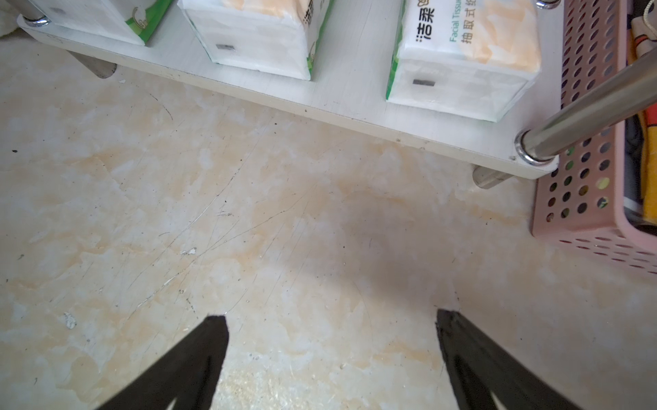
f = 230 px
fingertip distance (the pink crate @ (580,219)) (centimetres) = 21.9
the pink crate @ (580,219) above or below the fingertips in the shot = above
